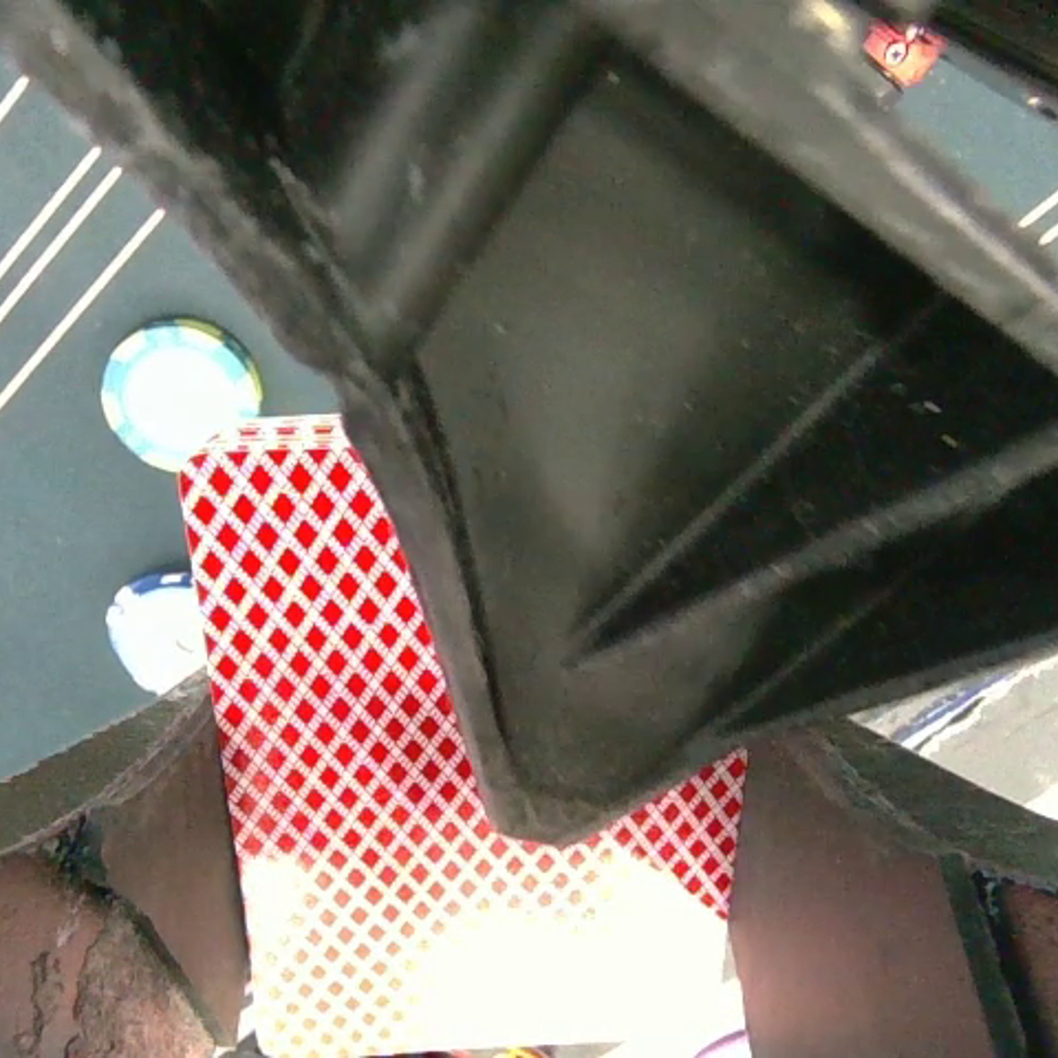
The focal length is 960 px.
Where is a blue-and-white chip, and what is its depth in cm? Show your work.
Location: (181, 386)
Edge pixels: (112, 431), (237, 345)
Size in the image = sqrt((237 - 112)^2 + (431 - 345)^2) = 152 px
True size ≈ 4.1 cm
Distance from the camera = focal length * true size / size in the image = 960 * 4.1 / 152 = 25.9 cm
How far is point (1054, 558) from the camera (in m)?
0.068
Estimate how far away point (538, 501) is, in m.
0.069
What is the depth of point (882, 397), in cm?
6.2
